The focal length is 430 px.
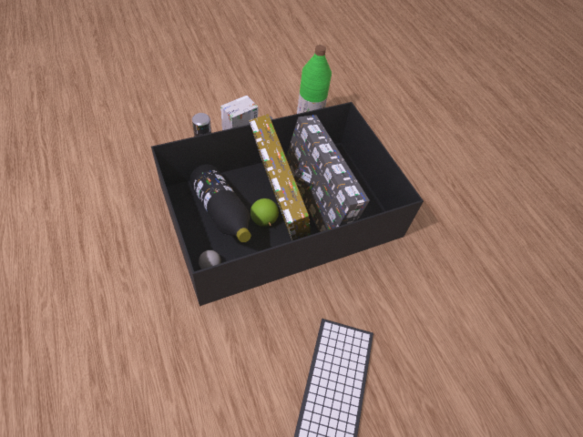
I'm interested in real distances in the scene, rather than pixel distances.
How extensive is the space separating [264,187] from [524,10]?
1.686 meters

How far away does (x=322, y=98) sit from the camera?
1.300 metres

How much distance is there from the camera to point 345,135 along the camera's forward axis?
1386mm

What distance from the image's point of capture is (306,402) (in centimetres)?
94.0

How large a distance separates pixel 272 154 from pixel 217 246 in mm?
299

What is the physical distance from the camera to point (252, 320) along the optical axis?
3.455 ft

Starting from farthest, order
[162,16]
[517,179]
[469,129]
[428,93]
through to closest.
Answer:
[162,16] → [428,93] → [469,129] → [517,179]

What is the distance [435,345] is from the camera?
3.466 feet

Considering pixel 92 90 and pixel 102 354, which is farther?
pixel 92 90

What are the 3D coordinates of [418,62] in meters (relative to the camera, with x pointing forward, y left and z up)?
(1.740, -0.514, 0.632)

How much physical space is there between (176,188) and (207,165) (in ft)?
0.415

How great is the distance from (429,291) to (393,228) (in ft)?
0.627

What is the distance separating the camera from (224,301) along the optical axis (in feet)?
3.524

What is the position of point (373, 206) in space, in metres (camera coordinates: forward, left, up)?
(1.287, -0.244, 0.037)

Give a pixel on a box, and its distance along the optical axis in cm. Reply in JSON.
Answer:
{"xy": [327, 175], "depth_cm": 108.2}

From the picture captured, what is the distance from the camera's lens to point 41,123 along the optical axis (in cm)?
136.7

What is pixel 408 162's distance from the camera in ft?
4.624

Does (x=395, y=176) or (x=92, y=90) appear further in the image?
(x=92, y=90)

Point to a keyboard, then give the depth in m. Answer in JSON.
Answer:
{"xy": [335, 382], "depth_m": 0.968}

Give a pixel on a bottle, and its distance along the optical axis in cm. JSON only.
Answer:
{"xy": [220, 202], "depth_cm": 106.1}
